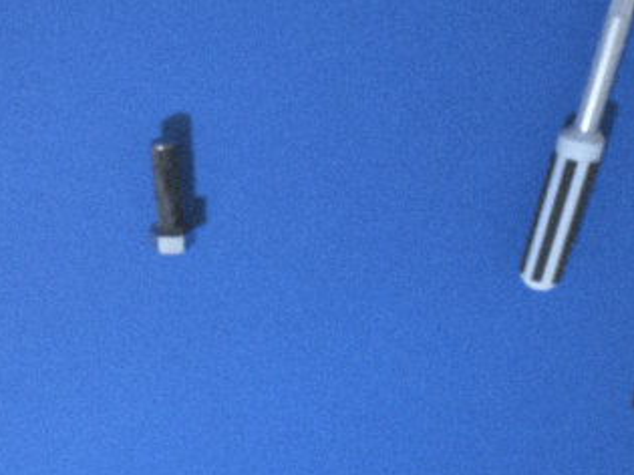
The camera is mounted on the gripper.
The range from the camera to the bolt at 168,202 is 10.4 inches.
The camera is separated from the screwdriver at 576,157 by 10.8 inches.
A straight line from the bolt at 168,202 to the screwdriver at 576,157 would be 6.0 inches long.
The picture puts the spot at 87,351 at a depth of 12.0 inches.
